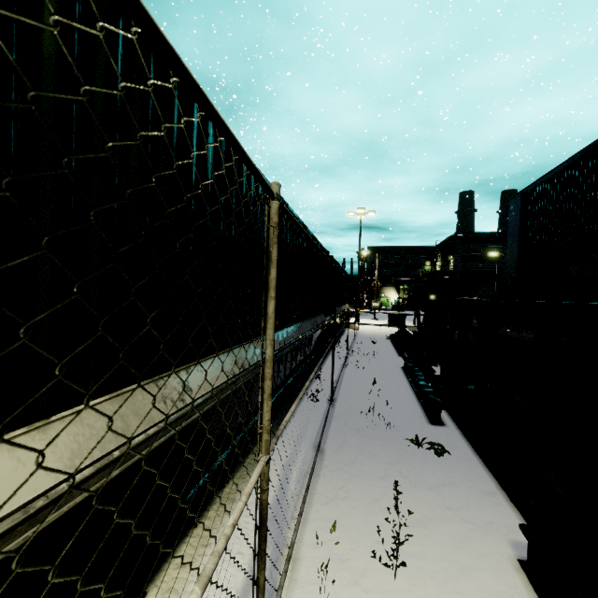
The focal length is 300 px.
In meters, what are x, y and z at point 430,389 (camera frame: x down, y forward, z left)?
(2.14, 7.09, -3.11)

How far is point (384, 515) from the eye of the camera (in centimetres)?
344

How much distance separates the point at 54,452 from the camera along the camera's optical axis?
141cm

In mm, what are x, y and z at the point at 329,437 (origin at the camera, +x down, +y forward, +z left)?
(2442, 5262, -534)

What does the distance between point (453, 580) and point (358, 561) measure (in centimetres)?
84

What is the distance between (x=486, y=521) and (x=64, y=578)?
4.35m

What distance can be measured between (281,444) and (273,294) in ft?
11.9

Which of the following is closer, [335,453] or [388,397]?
[335,453]

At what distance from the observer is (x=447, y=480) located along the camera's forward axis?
13.6 feet

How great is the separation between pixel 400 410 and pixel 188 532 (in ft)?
16.6

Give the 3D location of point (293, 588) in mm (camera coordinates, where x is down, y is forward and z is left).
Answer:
(2456, 2539, 44)

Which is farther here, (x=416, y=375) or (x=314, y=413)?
(x=416, y=375)

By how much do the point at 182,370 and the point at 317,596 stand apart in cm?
218

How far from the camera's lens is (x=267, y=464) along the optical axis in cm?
183

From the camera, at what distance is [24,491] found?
4.07ft

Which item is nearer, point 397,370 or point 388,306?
point 397,370

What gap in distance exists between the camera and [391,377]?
9352 mm

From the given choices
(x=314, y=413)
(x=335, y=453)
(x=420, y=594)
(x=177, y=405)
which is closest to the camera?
(x=177, y=405)

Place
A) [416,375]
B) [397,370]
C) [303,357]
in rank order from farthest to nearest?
[397,370]
[416,375]
[303,357]

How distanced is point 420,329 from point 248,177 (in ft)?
48.5

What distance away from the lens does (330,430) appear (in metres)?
5.56

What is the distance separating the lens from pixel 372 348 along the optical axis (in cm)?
1440

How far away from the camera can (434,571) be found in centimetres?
276
